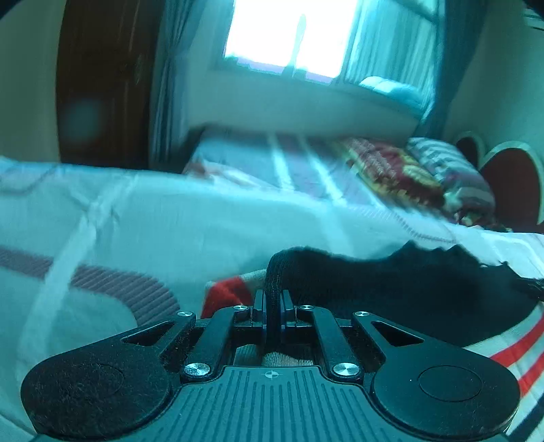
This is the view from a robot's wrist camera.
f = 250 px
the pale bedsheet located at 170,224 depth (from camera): 20 cm
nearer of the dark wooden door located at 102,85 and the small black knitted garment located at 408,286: The small black knitted garment
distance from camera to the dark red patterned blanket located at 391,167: 115 cm
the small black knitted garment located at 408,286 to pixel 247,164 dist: 96 cm
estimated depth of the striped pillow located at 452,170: 121 cm
